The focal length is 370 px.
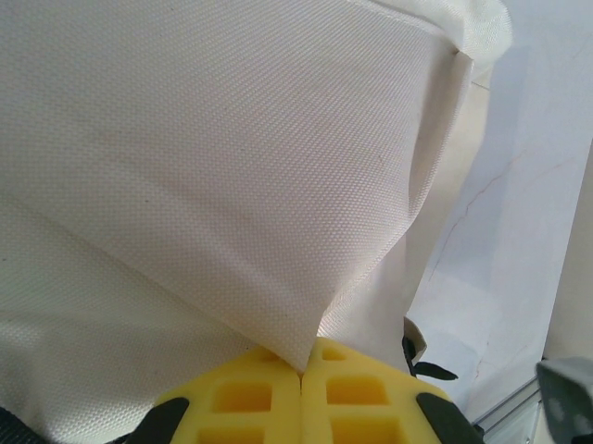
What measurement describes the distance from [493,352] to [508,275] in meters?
0.105

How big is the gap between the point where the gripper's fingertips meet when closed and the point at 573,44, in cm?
47.3

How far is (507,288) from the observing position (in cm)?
42.9

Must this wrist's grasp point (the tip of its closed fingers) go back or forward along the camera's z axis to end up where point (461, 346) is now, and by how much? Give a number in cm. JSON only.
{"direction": "forward", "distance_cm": 30.1}

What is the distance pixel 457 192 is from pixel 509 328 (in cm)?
25.4

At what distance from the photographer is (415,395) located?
0.063 metres

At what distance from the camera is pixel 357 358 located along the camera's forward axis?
0.077 metres

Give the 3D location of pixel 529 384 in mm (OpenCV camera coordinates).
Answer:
(359, 252, 556)

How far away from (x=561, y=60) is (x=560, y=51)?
1.0cm

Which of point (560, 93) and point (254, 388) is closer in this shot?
point (254, 388)

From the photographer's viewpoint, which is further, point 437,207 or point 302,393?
point 437,207

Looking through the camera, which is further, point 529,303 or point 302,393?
point 529,303

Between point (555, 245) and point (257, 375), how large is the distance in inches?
21.39

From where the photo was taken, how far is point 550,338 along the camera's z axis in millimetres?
581

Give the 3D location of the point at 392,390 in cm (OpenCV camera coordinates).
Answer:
(1.7, 3.1, 6.5)

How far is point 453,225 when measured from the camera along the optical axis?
32.9cm

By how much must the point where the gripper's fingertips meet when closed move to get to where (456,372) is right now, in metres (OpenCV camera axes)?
(0.175, 0.133, 0.308)

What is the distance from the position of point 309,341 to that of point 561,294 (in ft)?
2.065

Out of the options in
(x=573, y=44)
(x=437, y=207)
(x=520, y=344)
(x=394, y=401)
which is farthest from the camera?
(x=520, y=344)

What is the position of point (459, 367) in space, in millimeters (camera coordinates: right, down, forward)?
(180, 163, 401)

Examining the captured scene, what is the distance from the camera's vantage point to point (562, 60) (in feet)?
1.251

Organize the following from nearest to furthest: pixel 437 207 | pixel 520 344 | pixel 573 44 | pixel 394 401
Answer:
pixel 394 401 < pixel 437 207 < pixel 573 44 < pixel 520 344

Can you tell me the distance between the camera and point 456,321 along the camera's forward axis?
14.72 inches

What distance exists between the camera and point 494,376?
1.536 ft

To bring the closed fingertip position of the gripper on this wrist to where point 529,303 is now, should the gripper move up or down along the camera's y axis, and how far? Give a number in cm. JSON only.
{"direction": "down", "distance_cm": 7.5}

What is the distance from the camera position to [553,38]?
14.21 inches

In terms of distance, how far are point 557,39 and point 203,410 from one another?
466 mm
